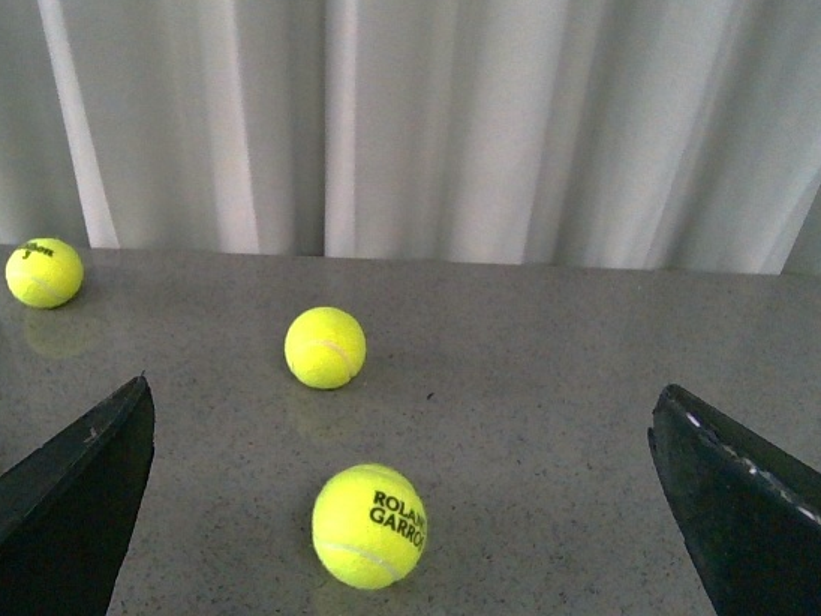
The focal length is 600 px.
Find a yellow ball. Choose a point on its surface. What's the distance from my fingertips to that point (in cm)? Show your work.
Where the fingertips would meet: pixel (390, 397), depth ≈ 10.0 cm
Yellow ball: pixel (370, 525), depth ≈ 32.4 cm
Ahead = object depth - fingertip depth = 32.4 - 10.0 = 22.4 cm
Right of the fingertips ≈ 0.7 cm
Down from the fingertips ≈ 12.0 cm
Straight-line distance = sqrt(ahead^2 + right^2 + down^2) = sqrt(22.4^2 + 0.7^2 + 12.0^2) = 25.4 cm
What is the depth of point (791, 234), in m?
0.673
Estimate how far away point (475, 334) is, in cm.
58.3
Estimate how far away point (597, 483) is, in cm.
42.9
